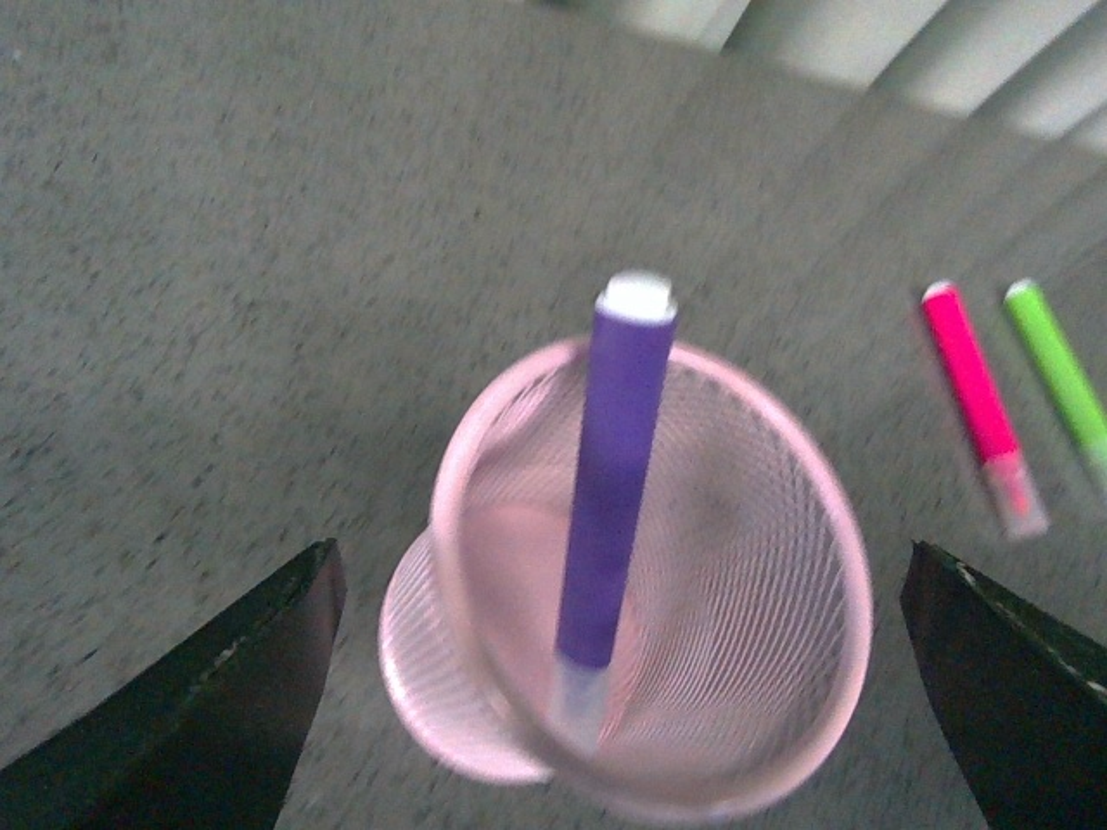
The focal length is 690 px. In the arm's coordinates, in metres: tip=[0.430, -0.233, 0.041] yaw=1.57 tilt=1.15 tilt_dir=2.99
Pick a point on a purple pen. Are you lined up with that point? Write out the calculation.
Purple pen: pixel (618, 485)
Where the gripper would land, going straight down: (456, 709)
Error right in the image ≈ 0.010 m
Error up in the image ≈ 0.026 m
Image right, in the arm's axes = (cos(yaw), sin(yaw)) = (cos(1.57), sin(1.57)) = (0.001, 1.000)
Image up, in the arm's axes = (-sin(yaw), cos(yaw)) = (-1.000, 0.001)
Move = error right × image right + error up × image up = 0.010 × (0.001, 1.000) + 0.026 × (-1.000, 0.001) = (-0.026, 0.010) m
New position = tip + move = (0.430, -0.233) + (-0.026, 0.010) = (0.404, -0.223) m
Length of the move = √((-0.026)² + 0.010²) = 0.028 m
Lined up (within 0.02 m)? 0.028 ≥ 0.02, so no
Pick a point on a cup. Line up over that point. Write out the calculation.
Cup: pixel (761, 517)
Where the gripper would land, going straight down: (456, 709)
Error right in the image ≈ 0.050 m
Error up in the image ≈ 0.031 m
Image right, in the arm's axes = (cos(yaw), sin(yaw)) = (cos(1.57), sin(1.57)) = (0.001, 1.000)
Image up, in the arm's axes = (-sin(yaw), cos(yaw)) = (-1.000, 0.001)
Move = error right × image right + error up × image up = 0.050 × (0.001, 1.000) + 0.031 × (-1.000, 0.001) = (-0.031, 0.050) m
New position = tip + move = (0.430, -0.233) + (-0.031, 0.050) = (0.399, -0.183) m
Length of the move = √((-0.031)² + 0.050²) = 0.059 m
Lined up to begin with (within 0.02 m)? 0.059 ≥ 0.02, so no
